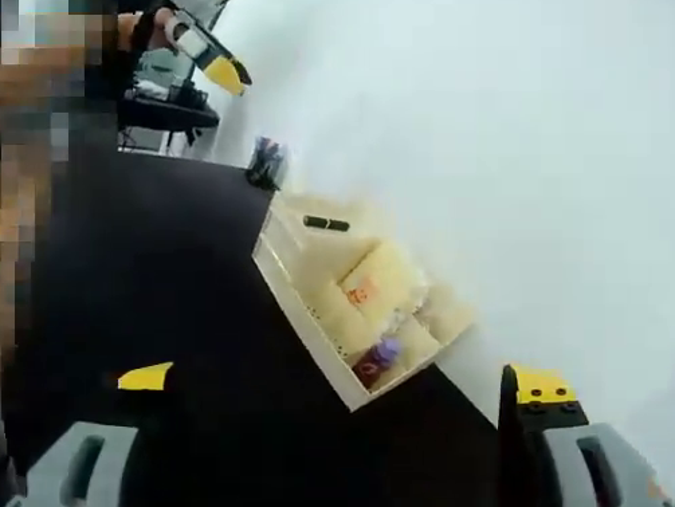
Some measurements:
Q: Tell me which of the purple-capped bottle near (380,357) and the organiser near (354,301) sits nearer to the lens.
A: Closer: the purple-capped bottle
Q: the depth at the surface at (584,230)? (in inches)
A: Maybe 12.8 in.
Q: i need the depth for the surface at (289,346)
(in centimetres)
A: It's about 41.1 cm away.
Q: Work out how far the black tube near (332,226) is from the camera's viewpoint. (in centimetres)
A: Close to 50.5 cm.
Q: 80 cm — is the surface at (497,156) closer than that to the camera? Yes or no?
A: Yes.
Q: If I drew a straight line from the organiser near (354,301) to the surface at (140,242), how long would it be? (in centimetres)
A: The distance is about 39.2 cm.
